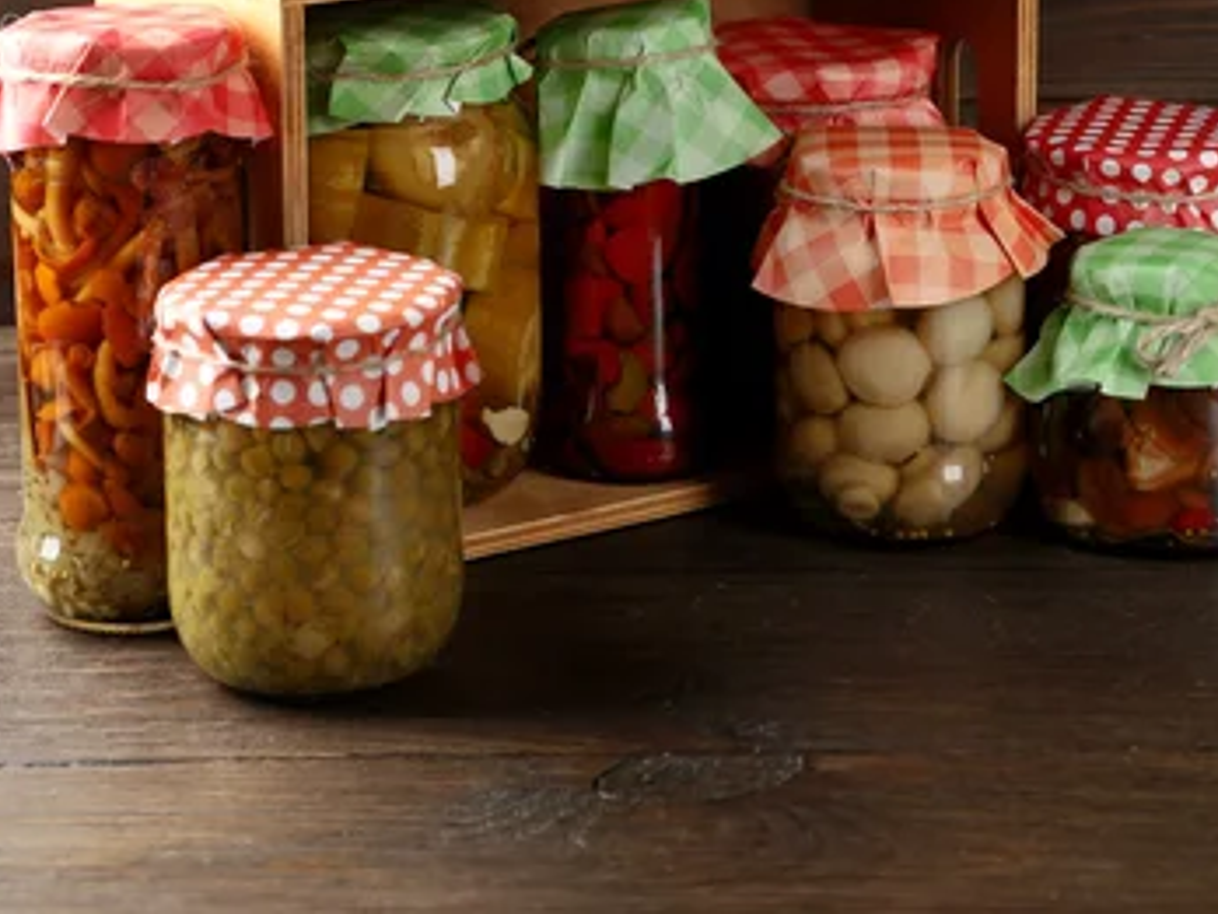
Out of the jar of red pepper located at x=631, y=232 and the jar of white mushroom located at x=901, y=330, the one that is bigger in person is the jar of red pepper.
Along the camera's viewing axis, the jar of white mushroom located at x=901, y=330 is one hundred seventy-two centimetres out.
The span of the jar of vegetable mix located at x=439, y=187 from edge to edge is nine centimetres.
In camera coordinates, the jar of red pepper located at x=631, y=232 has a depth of one hundred seventy-seven centimetres.
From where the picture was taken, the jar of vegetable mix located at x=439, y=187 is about one hundred seventy-one centimetres away.
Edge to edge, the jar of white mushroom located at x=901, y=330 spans nine centimetres.
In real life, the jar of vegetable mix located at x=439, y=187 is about eighteen centimetres long.
